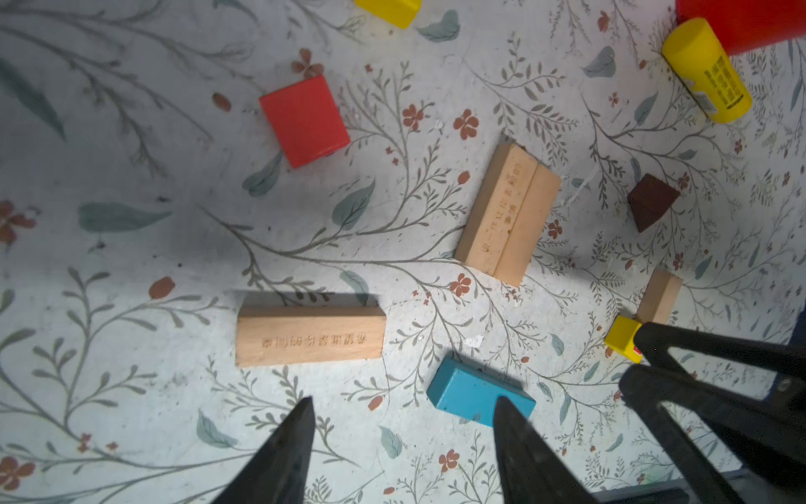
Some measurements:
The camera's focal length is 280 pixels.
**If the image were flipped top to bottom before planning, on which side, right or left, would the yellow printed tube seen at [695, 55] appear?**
Right.

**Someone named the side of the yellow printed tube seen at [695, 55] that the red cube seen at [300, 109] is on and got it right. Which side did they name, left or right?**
Left.

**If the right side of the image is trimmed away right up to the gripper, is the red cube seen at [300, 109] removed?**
No.

